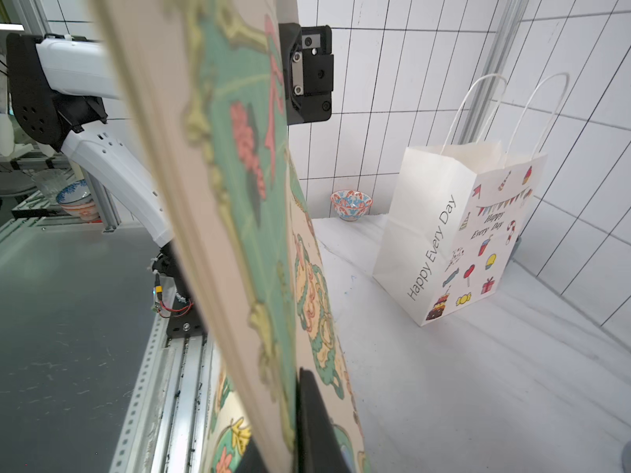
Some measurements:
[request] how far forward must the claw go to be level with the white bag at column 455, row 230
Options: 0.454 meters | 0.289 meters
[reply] 0.289 meters
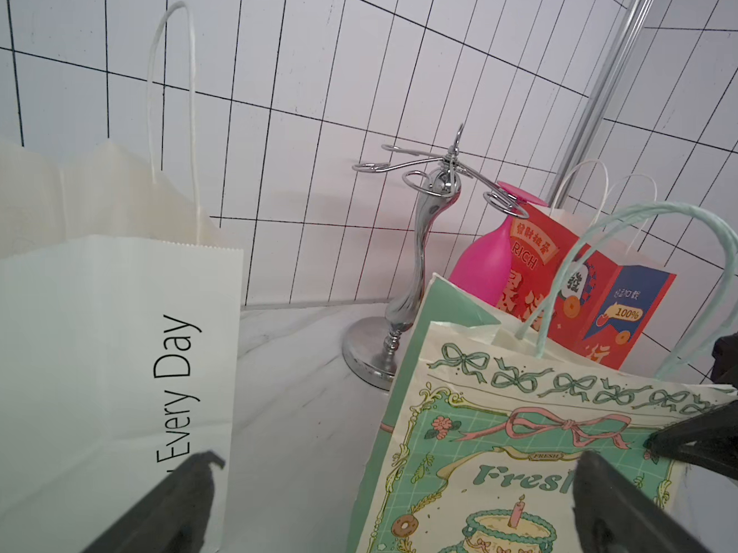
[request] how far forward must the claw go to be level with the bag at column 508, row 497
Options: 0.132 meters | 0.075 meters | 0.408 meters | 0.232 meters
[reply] 0.075 meters
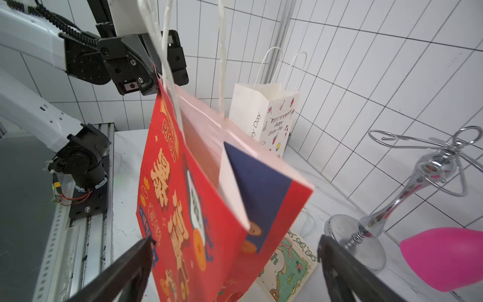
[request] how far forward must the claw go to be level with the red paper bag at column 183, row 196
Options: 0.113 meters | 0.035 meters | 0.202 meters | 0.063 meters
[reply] 0.035 meters
